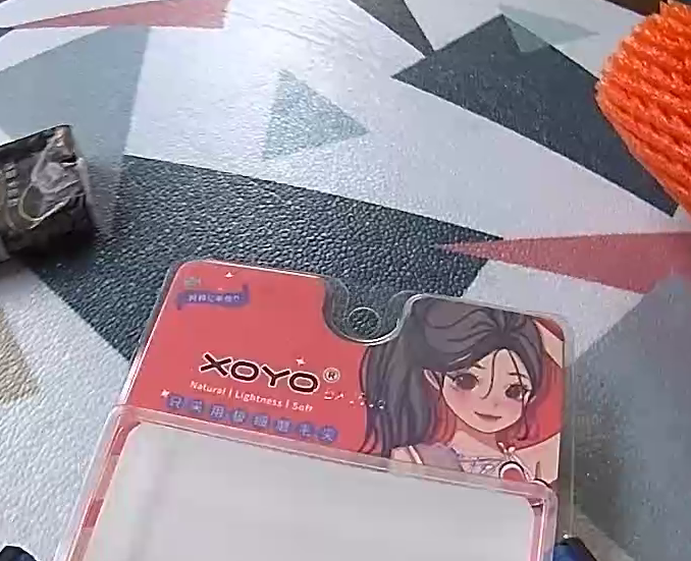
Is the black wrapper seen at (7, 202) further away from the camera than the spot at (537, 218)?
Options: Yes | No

No

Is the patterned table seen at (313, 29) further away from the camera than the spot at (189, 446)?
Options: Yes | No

Yes

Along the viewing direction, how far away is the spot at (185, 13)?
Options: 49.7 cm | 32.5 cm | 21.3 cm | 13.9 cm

32.5 cm

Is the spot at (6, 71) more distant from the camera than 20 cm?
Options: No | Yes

Yes

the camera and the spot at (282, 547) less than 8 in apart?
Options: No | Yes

Yes

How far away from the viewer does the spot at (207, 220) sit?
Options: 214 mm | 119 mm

214 mm

